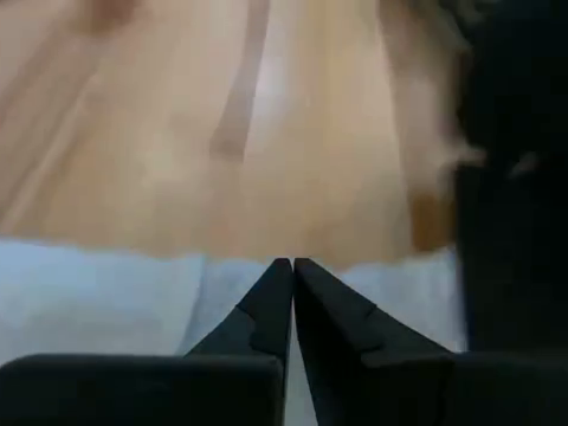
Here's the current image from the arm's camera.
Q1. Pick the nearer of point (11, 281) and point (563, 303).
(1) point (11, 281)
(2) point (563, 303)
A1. 2

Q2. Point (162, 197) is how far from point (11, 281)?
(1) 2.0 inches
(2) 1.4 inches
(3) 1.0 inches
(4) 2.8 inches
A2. 4

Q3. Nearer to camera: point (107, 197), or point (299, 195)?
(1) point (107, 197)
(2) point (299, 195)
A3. 1

